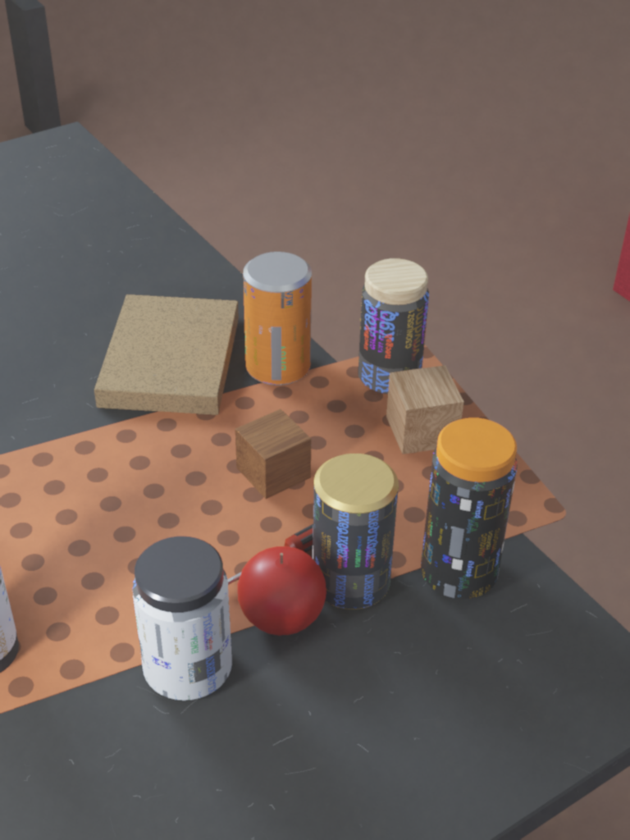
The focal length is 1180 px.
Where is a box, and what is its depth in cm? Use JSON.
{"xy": [168, 355], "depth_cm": 118.9}
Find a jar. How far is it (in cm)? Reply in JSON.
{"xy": [392, 321], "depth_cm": 111.9}
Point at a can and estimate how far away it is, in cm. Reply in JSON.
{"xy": [277, 317], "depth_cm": 113.3}
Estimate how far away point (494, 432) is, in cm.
91.7
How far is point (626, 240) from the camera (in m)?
2.612
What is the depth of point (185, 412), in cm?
115.8
